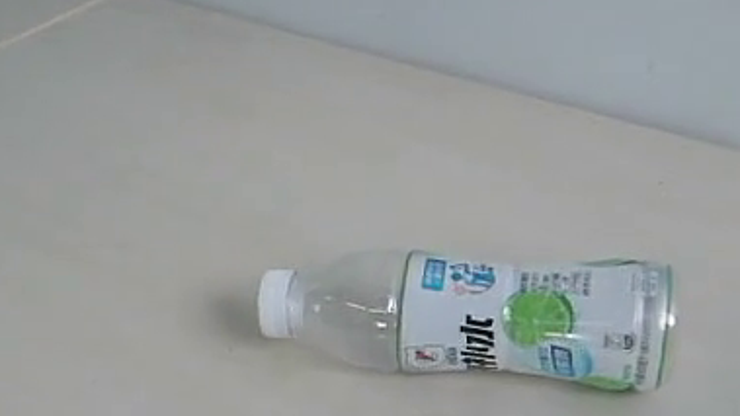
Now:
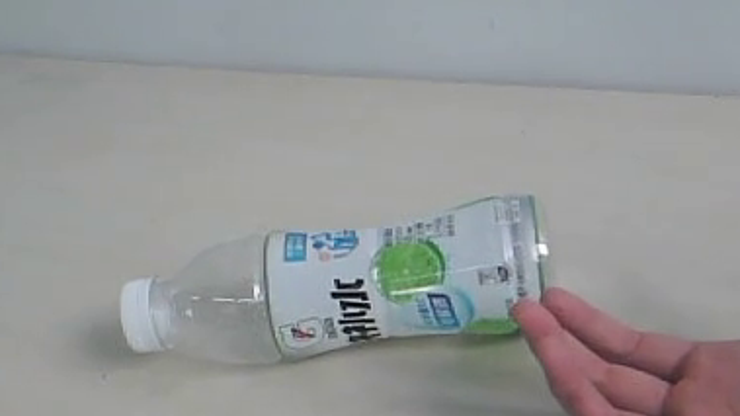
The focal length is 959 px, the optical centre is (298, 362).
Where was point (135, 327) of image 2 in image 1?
[270, 315]
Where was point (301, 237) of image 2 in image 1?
[441, 265]
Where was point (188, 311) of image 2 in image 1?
[317, 306]
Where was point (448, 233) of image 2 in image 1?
[582, 291]
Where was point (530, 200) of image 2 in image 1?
[668, 271]
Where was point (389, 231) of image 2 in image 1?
[526, 276]
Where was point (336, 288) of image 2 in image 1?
[466, 322]
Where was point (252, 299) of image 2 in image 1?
[385, 311]
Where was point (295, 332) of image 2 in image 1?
[419, 354]
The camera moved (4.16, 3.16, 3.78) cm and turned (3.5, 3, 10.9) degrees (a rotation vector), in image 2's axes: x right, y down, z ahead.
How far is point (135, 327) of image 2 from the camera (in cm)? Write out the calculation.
In image 1: (270, 315)
Lens distortion: small
With the camera's turn undone = (270, 315) rotated by (-3.5, -3, -10.9) degrees = (217, 384)
Disparity in x = 217 - 135 = 82 px
Pixels from centre = 217 - 298 = -81 px
Depth = (focal length * move right - pixels from centre * move ahead) / disparity = (959 * 4.16 - (-81) * 3.78) / 82 = (3989.44 - (-306.18)) / 82 = 4295.62 / 82 = 52.4 cm
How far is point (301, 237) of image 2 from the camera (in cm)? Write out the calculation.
In image 1: (441, 265)
Lens distortion: small
With the camera's turn undone = (441, 265) rotated by (-3.5, -3, -10.9) degrees = (375, 304)
Disparity in x = 375 - 301 = 74 px
Pixels from centre = 375 - 298 = 77 px
Depth = (focal length * move right - pixels from centre * move ahead) / disparity = (959 * 4.16 - 77 * 3.78) / 74 = (3989.44 - 291.06) / 74 = 3698.38 / 74 = 50.0 cm
